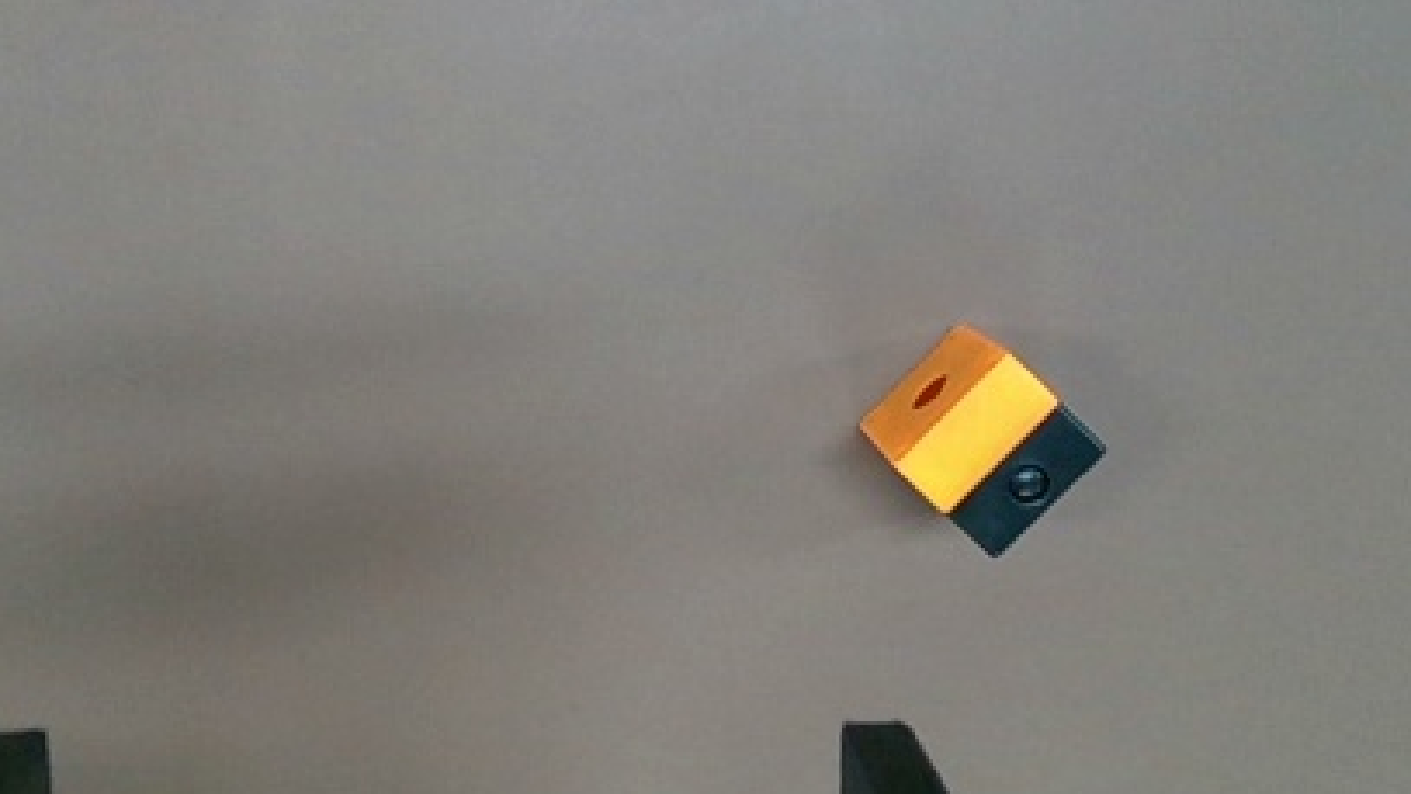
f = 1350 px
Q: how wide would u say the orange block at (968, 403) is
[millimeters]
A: 70
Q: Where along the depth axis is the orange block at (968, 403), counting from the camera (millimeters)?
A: 589
